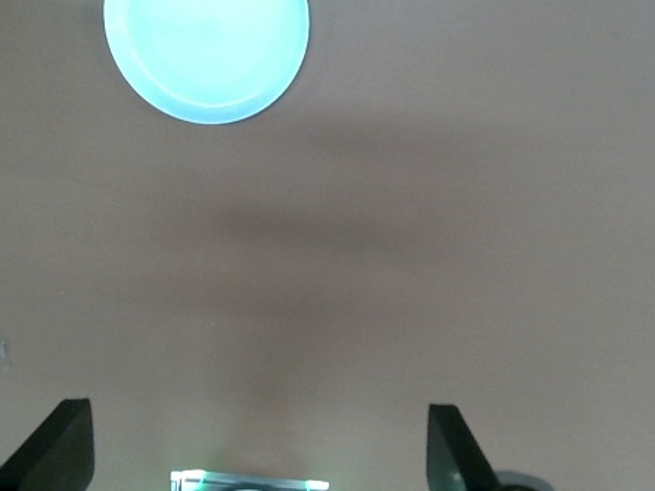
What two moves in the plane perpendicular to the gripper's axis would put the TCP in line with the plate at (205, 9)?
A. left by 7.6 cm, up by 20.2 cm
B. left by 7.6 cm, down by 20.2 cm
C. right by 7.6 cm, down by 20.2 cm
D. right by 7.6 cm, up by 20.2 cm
A
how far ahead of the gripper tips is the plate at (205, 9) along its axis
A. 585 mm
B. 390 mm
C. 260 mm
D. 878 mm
B
